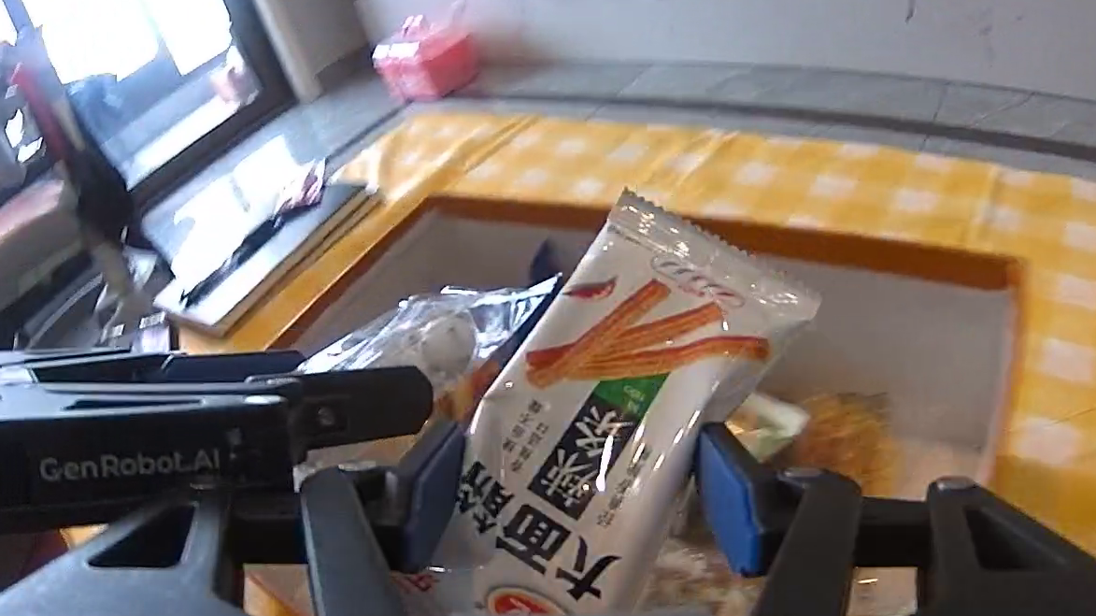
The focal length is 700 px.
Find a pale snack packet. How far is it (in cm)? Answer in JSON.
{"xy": [667, 323], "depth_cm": 15.0}
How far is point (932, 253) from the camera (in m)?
0.231
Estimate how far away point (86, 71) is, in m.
2.126
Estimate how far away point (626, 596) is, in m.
0.122
